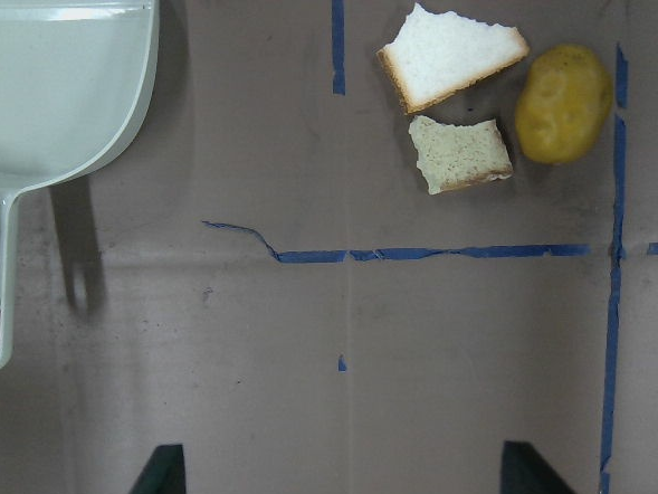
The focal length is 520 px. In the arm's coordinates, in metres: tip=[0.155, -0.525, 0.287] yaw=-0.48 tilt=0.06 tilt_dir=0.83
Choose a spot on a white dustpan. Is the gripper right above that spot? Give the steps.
White dustpan: at (48, 78)
Going straight down, the gripper lands at: (312, 317)
Error right in the image ≈ -0.213 m
Error up in the image ≈ 0.205 m
Image right, in the arm's axes = (cos(yaw), sin(yaw)) = (cos(-0.48), sin(-0.48)) = (0.887, -0.462)
Image up, in the arm's axes = (-sin(yaw), cos(yaw)) = (0.462, 0.887)
Move = error right × image right + error up × image up = -0.213 × (0.887, -0.462) + 0.205 × (0.462, 0.887) = (-0.094, 0.280) m
Target = tip + move = (0.155, -0.525) + (-0.094, 0.280) = (0.061, -0.245) m
Length of the move = √((-0.094)² + 0.280²) = 0.295 m
Lined up (within 0.02 m)? 0.295 ≥ 0.02, so no
